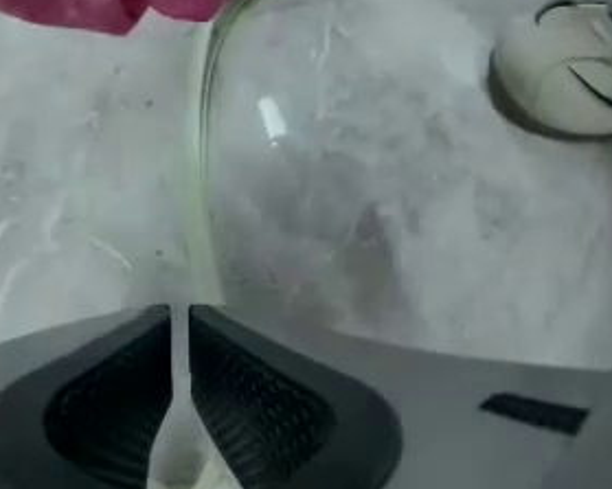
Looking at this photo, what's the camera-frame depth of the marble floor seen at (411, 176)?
197 millimetres

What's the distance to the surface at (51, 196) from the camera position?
180 millimetres

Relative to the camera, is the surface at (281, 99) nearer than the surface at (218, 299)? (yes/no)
No

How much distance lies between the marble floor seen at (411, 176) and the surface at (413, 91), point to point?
64 millimetres

